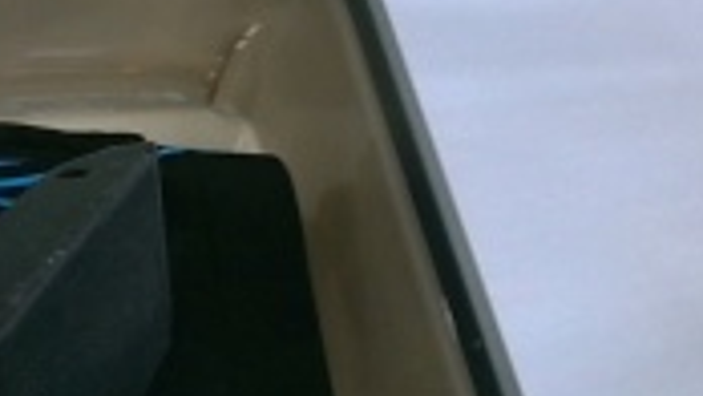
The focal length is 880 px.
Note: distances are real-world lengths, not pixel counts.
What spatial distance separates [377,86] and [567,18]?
19.0cm

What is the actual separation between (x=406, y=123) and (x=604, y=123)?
174 mm

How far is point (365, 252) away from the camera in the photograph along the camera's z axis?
8.99 inches

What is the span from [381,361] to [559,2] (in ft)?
0.721

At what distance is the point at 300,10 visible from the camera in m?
0.249

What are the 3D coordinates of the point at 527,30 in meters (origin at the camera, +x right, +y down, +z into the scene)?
(0.075, -0.072, 0.366)

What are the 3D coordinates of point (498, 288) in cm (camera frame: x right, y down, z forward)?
(5.1, 3.1, 30.1)

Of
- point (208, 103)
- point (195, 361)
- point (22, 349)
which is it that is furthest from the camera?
point (208, 103)

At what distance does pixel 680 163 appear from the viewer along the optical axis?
0.359 metres

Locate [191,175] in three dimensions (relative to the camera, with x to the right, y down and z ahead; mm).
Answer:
(-40, -6, 225)

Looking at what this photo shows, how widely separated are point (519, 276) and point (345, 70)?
0.113 m

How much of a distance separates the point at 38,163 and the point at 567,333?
0.586 feet

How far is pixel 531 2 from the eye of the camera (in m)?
0.375

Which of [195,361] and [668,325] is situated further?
[668,325]

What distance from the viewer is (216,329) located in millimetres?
219

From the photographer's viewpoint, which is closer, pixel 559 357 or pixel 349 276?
pixel 349 276

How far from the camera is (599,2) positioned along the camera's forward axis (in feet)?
1.282

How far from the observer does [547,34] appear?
0.369 metres

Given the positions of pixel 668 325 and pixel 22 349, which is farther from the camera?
pixel 668 325

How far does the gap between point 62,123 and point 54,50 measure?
0.076 ft

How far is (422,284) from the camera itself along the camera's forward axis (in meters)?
0.205

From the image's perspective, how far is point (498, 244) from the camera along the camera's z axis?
1.016ft

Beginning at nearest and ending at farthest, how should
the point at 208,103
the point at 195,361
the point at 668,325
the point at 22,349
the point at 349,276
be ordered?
the point at 22,349
the point at 195,361
the point at 349,276
the point at 208,103
the point at 668,325
